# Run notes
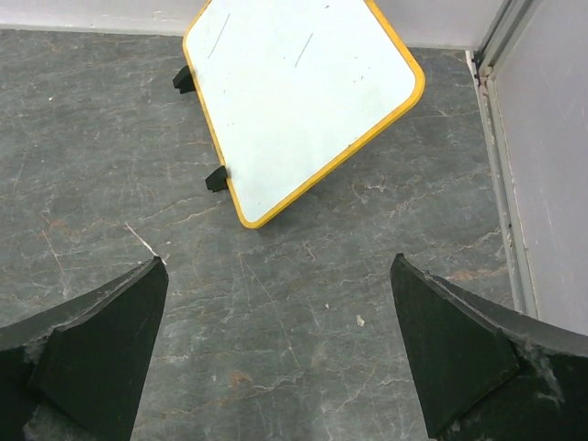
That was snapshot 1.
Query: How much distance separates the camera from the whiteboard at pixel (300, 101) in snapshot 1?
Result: 36.4 cm
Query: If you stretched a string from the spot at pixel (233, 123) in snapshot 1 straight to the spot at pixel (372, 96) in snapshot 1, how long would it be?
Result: 16.5 cm
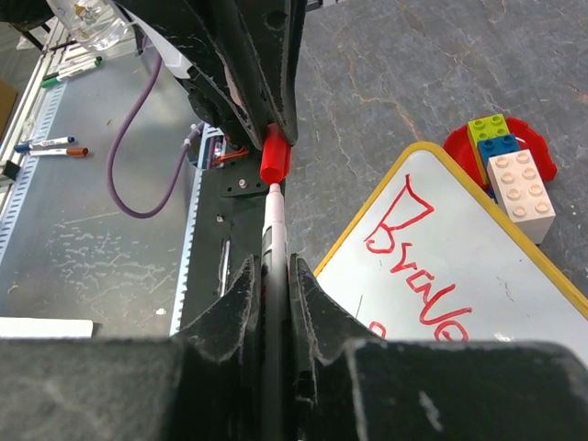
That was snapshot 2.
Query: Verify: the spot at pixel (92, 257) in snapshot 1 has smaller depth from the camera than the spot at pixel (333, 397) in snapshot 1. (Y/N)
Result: N
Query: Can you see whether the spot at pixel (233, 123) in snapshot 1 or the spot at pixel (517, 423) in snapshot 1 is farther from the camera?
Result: the spot at pixel (233, 123) in snapshot 1
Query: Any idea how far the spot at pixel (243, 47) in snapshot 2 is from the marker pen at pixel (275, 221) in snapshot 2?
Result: 7.0 cm
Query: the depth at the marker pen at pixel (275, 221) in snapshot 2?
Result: 16.3 cm
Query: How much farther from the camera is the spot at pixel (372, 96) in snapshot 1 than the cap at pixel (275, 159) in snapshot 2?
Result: 12.7 cm
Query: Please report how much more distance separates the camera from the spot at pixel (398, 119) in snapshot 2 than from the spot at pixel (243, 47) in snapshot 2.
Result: 32.7 cm
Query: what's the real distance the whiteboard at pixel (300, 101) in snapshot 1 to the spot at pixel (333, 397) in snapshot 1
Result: 26.6 cm
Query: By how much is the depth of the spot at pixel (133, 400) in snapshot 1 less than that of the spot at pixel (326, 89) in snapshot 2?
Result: 42.7 cm
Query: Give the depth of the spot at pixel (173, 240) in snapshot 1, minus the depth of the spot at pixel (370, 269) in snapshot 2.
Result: 9.3 cm
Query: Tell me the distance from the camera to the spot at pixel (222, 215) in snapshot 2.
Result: 50.2 cm
